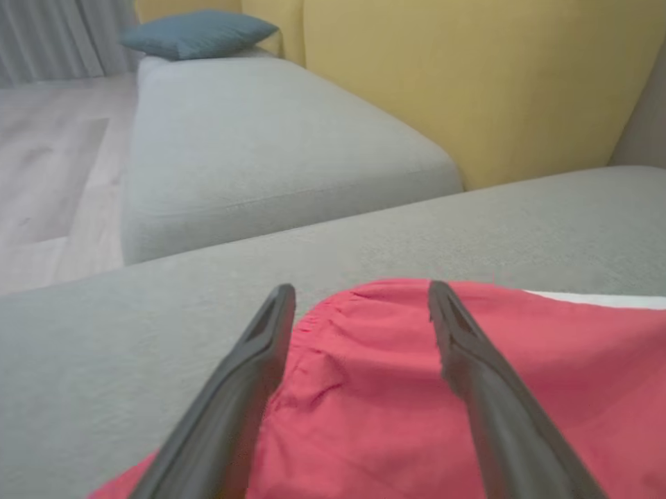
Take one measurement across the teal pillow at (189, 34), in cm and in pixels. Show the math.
Physical size ≈ 62.9 cm
Edge pixels: (120, 39), (277, 29)
Apparent size = √((277 - 120)² + (39 - 29)²) = 157 px
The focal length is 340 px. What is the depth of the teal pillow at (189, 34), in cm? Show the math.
Distance = focal length × physical size / apparent size = 340 × 62.9 / 157 = 136.2 cm
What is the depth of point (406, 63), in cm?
74.3
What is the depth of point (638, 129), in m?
0.639
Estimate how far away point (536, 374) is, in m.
0.163
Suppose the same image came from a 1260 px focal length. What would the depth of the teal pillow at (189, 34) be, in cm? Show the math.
Distance = focal length × physical size / apparent size = 1260 × 62.9 / 157 = 504.8 cm
